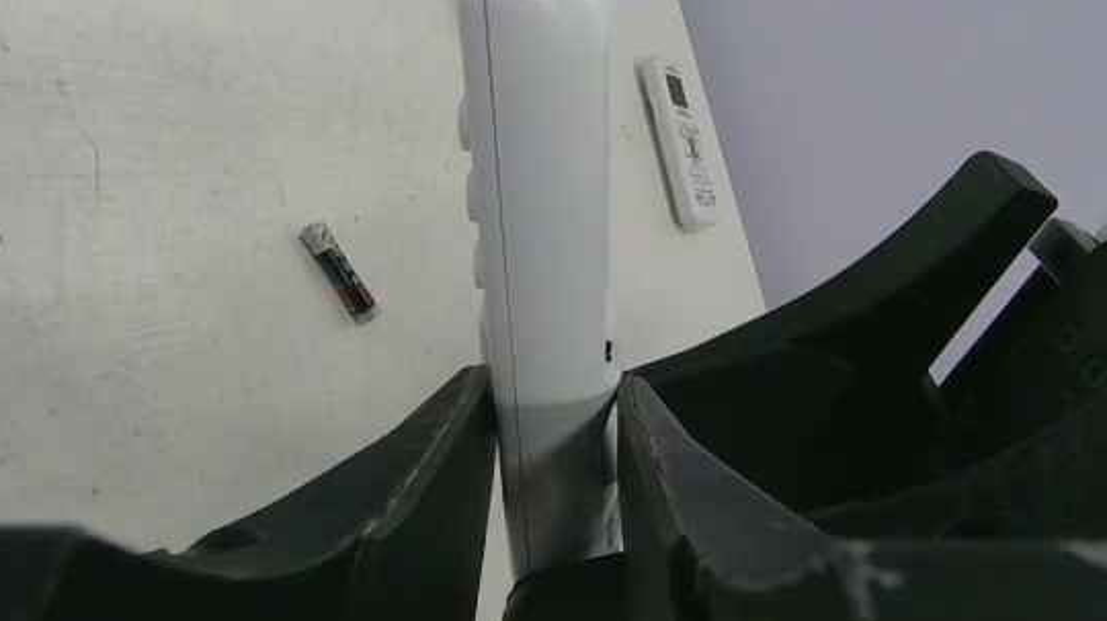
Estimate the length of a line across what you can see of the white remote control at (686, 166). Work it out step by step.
Real size ≈ 13.2 cm
Opposite edges: (659, 56), (701, 227)
Size in the image = √((701 − 659)² + (227 − 56)²) = 176 px
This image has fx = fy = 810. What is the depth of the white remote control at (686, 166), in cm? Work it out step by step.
Depth = focal length × real size / size in the image = 810 × 13.2 / 176 = 60.8 cm
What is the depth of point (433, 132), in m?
0.39
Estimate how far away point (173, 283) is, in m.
0.26
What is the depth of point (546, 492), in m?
0.14
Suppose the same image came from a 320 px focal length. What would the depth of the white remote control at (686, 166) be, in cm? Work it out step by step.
Depth = focal length × real size / size in the image = 320 × 13.2 / 176 = 24.0 cm
